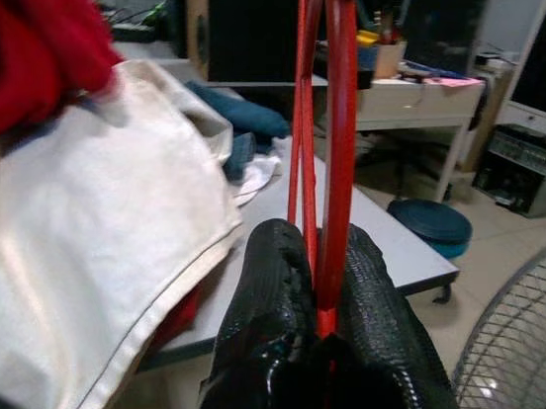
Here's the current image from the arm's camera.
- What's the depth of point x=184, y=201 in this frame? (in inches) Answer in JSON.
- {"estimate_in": 12.7}
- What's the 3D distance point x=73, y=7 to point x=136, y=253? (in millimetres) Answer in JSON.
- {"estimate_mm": 176}
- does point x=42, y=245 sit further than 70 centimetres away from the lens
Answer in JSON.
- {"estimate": false}
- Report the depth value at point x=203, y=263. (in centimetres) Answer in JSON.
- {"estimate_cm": 29.1}
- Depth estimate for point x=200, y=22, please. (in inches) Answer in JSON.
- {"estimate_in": 37.8}
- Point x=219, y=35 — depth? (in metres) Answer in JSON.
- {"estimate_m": 0.895}
